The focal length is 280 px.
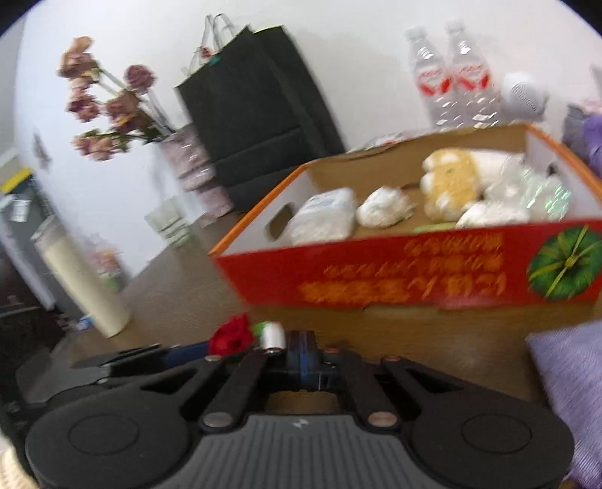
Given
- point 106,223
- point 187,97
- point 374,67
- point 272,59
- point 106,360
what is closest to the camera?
point 106,360

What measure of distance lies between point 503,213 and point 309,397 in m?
0.190

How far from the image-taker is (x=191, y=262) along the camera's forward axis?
1.613ft

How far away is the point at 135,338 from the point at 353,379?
39.1cm

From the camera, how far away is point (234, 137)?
18.78 inches

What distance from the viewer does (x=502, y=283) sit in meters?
0.141

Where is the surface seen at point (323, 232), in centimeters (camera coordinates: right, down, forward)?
(2.3, -4.1, 29.5)

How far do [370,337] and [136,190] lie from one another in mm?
1124

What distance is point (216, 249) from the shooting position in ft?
0.853

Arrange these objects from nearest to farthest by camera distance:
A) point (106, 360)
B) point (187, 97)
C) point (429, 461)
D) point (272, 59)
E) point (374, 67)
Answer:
1. point (429, 461)
2. point (106, 360)
3. point (272, 59)
4. point (374, 67)
5. point (187, 97)

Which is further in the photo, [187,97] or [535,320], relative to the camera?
[187,97]

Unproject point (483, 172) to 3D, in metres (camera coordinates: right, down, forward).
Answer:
(0.188, -0.102, 0.231)

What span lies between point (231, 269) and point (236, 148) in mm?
342

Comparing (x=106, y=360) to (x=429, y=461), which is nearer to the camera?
(x=429, y=461)

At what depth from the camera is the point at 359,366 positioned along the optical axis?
0.086 m

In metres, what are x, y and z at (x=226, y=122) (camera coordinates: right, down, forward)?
(-0.142, -0.281, 0.461)

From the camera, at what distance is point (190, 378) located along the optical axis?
0.078 meters

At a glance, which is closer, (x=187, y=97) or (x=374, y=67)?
(x=374, y=67)

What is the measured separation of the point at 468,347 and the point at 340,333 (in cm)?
9.7

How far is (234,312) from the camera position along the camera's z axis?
0.298m

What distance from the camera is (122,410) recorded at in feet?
0.167

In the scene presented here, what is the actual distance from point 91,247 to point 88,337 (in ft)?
5.093

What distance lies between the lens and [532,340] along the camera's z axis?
117 millimetres
